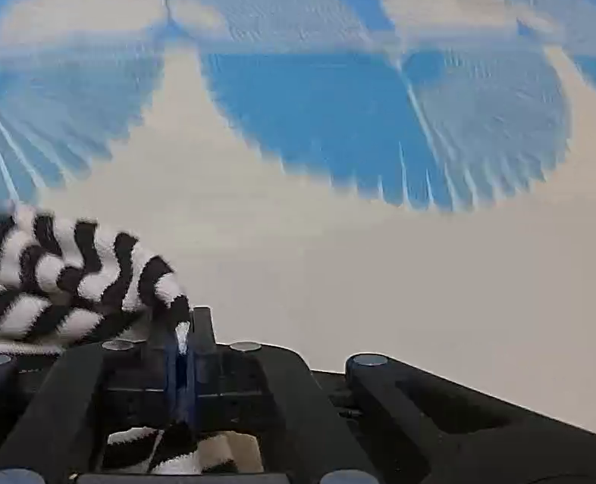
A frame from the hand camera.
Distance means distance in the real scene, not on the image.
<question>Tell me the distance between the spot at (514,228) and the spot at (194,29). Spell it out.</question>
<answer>twenty-five centimetres</answer>
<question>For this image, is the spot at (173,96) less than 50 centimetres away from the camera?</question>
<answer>yep</answer>
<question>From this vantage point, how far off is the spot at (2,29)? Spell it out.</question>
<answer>thirty-five centimetres</answer>
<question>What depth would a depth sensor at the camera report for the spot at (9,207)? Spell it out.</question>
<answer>twenty-six centimetres</answer>
